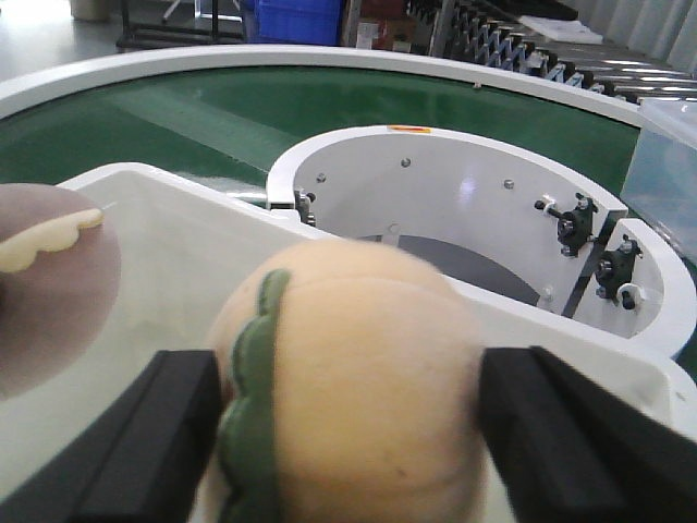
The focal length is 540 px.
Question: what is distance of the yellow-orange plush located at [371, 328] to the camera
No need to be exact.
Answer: 4 inches

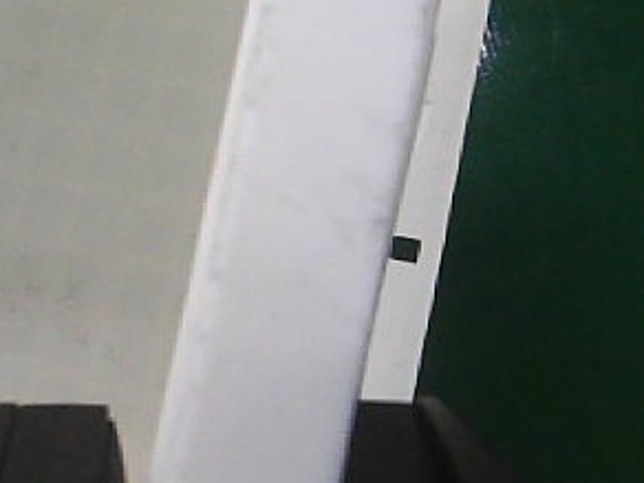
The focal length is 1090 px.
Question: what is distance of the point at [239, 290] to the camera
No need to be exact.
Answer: 3 inches

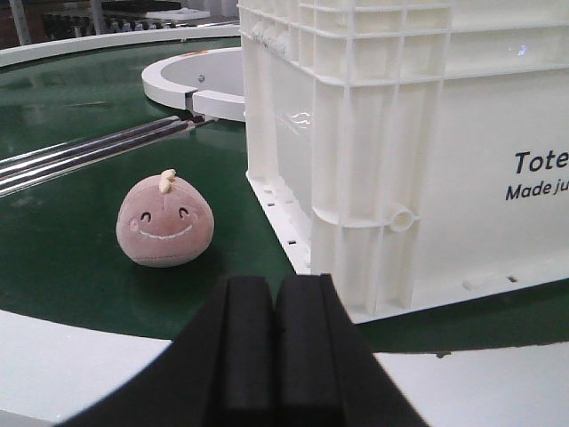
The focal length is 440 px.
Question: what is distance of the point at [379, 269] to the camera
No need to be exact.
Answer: 12 inches

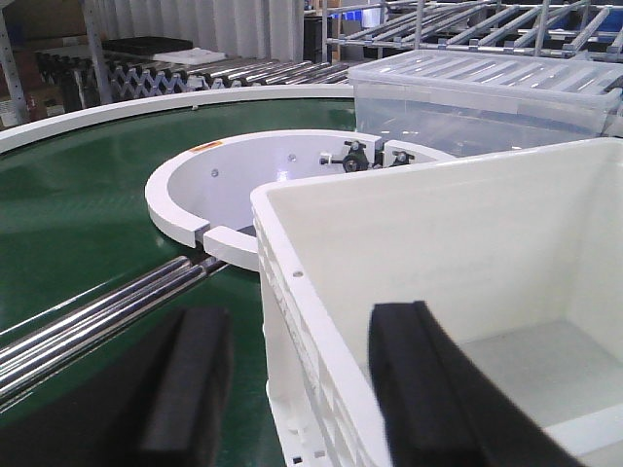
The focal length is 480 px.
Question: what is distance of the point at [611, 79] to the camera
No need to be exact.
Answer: 40 inches

